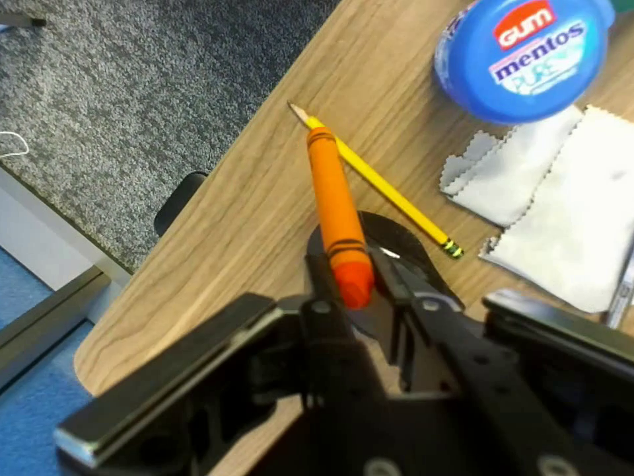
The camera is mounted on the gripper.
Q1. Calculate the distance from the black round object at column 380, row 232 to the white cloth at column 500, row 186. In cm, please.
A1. 7.7

